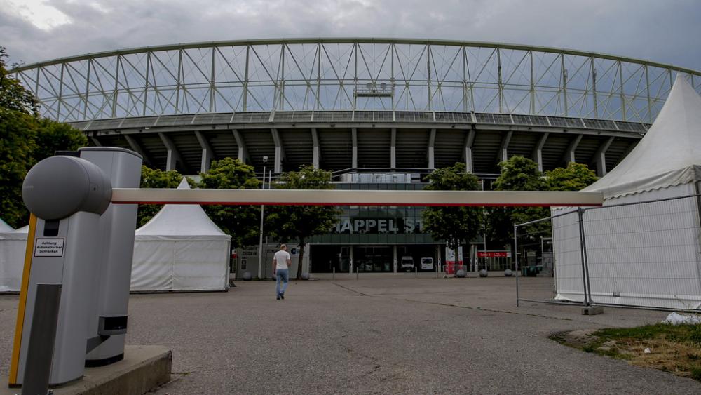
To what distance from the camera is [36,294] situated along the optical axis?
2492 mm

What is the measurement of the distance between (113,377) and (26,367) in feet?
1.84

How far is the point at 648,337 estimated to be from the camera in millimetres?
4941

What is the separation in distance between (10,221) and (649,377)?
22146 mm

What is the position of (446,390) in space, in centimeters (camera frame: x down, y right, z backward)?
(145, 72, -334)

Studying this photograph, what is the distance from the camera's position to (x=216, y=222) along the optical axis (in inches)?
1057

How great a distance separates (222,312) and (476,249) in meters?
42.2

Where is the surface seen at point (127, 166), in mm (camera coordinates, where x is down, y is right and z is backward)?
(-233, -1686, -3338)

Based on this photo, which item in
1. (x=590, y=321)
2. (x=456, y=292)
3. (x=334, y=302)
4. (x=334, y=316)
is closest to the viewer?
(x=590, y=321)

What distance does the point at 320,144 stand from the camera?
54969 millimetres

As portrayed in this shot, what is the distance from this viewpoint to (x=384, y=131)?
172 ft

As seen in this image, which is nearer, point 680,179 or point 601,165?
point 680,179

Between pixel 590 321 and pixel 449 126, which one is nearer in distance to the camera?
pixel 590 321

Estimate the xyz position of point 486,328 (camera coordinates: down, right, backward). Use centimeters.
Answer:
(185, 192, -625)

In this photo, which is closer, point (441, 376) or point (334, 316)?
point (441, 376)

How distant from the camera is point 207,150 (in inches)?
2112

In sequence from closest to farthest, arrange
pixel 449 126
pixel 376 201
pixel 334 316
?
pixel 376 201 → pixel 334 316 → pixel 449 126

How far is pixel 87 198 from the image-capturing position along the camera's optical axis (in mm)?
2744

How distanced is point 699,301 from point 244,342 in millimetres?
6780

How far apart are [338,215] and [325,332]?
79.4 ft

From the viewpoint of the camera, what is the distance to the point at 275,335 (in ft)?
19.7

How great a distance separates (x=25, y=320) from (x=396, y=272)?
43979mm

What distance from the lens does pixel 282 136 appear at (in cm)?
5334
